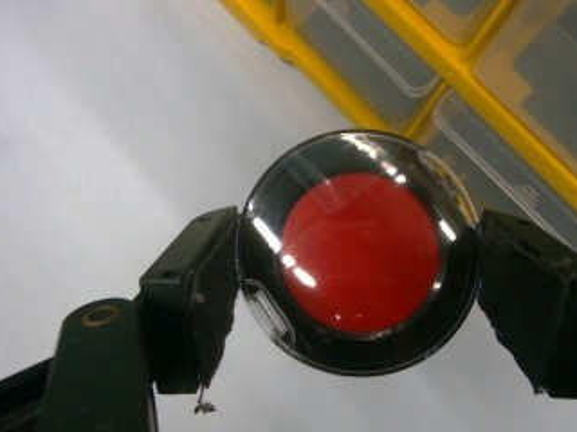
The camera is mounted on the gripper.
- depth order pixel (552, 121) vs pixel (433, 308) - farther: pixel (552, 121)
- viewer distance to pixel (363, 146) (centimetres): 8
- camera proximity pixel (103, 87) vs pixel (466, 353): pixel (466, 353)
- depth to pixel (69, 161) (centimetres): 28
